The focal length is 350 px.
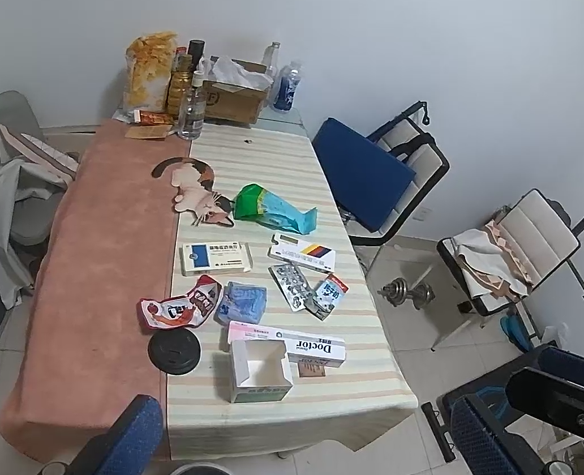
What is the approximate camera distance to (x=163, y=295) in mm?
608

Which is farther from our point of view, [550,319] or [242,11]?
[550,319]

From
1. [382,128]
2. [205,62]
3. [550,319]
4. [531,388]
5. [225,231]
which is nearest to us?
[531,388]

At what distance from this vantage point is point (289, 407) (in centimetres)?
52.1

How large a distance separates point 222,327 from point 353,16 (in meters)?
1.144

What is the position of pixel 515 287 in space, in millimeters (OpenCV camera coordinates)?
(1045, 195, 1379)

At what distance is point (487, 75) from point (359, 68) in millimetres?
597

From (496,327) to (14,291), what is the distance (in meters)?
2.592

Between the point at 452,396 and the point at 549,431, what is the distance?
86.9 centimetres

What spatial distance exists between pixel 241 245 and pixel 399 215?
804 mm

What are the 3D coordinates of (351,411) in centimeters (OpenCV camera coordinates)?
(10.4, 30.0, 54.4)

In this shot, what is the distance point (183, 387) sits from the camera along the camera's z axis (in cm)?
49.7

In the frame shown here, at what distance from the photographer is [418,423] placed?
4.189 feet

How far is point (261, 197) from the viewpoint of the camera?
80.6 cm

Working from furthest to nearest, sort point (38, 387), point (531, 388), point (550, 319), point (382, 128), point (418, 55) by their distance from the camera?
point (550, 319) → point (382, 128) → point (418, 55) → point (38, 387) → point (531, 388)

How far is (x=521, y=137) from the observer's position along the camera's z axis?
1519mm

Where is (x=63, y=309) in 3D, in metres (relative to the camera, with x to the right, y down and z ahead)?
(-0.418, 0.112, 0.524)

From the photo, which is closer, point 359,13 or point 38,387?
point 38,387

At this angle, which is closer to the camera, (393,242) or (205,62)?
(205,62)

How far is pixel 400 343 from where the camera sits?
1587mm

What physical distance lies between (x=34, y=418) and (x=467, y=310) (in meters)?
2.058

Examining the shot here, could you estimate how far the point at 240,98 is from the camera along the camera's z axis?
3.336 ft

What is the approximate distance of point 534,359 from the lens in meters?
1.466
